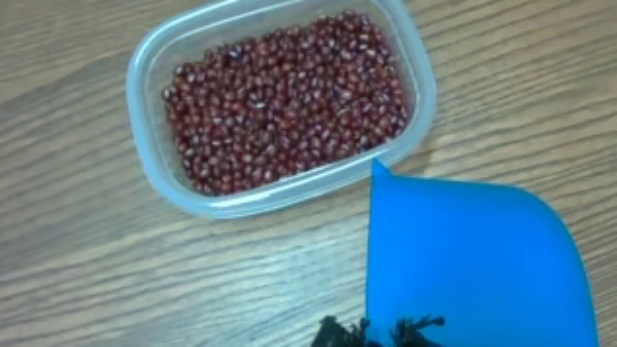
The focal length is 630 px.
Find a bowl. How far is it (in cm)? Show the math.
Position in the image: (287, 4)
Edges: (134, 143), (422, 47)
Apparent span = sqrt((422 - 134)^2 + (143 - 47)^2) = 304 px
True span: about 16.2 cm
Distance = focal length * true span / apparent span = 630 * 16.2 / 304 = 33.6 cm
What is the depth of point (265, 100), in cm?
36.4
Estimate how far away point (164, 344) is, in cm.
36.9
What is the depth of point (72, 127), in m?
0.402
